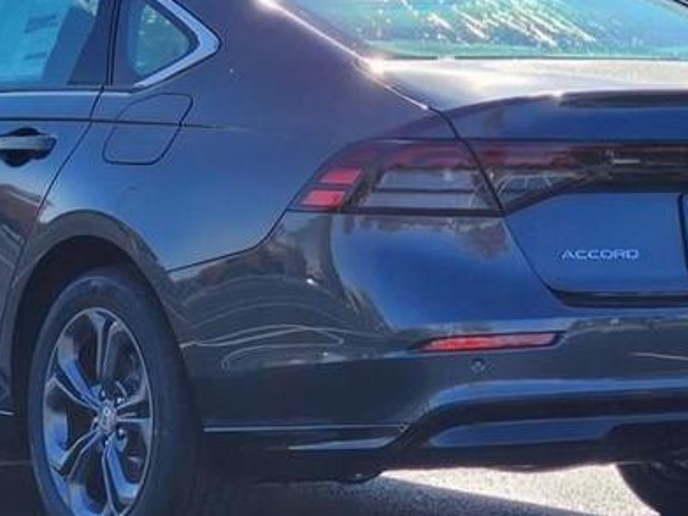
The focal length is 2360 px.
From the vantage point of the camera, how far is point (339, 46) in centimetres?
556

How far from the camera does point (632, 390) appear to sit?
5237 millimetres

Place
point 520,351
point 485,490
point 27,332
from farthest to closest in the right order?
point 485,490
point 27,332
point 520,351

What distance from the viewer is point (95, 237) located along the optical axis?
589 centimetres

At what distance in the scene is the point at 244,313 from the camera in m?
5.39

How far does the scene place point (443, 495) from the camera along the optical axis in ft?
23.9

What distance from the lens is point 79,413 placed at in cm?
600

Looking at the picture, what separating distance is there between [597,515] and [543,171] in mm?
2046

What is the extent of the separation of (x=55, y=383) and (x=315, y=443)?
39.5 inches

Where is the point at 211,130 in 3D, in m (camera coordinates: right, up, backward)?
(-0.31, 0.30, -5.60)

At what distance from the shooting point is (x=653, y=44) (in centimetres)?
615

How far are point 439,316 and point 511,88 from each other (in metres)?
0.57

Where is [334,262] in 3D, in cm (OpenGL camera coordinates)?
(-2, -1, -521)

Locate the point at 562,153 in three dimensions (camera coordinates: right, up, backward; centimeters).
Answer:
(48, 23, -522)

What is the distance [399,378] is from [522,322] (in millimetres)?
292

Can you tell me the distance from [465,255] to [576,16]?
1.33m

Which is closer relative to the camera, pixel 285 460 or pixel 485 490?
pixel 285 460

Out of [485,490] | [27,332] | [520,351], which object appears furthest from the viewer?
[485,490]

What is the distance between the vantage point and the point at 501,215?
518cm

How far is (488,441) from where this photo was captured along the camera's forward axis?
518 centimetres

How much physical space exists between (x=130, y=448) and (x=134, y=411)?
11 cm

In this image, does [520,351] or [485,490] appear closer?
[520,351]
